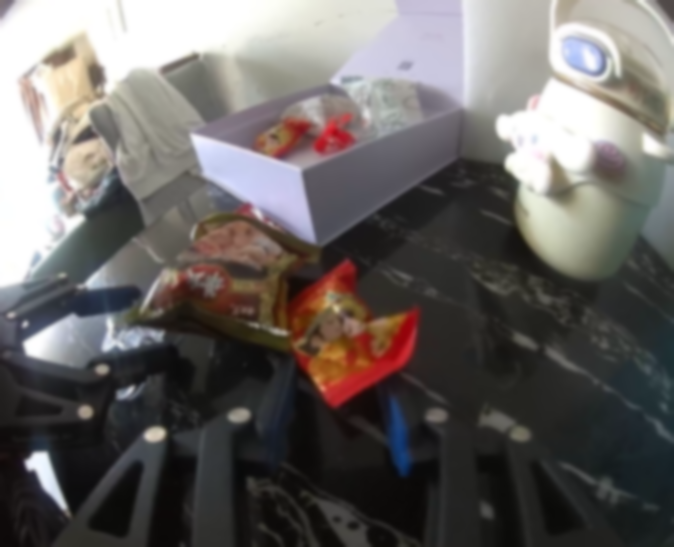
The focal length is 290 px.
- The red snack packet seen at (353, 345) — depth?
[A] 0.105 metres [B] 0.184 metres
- A
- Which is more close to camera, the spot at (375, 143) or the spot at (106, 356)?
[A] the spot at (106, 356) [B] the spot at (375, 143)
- A
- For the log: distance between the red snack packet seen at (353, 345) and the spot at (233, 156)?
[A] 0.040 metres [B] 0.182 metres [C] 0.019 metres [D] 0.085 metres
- B
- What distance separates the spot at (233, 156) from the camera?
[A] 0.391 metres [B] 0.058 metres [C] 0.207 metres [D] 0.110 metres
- C
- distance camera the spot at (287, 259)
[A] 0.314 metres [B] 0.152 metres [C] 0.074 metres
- B
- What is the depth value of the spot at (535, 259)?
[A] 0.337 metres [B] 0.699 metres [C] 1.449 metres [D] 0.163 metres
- D
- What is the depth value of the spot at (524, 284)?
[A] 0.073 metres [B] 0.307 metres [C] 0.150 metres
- C
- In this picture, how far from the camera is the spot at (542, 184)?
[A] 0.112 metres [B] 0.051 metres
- A
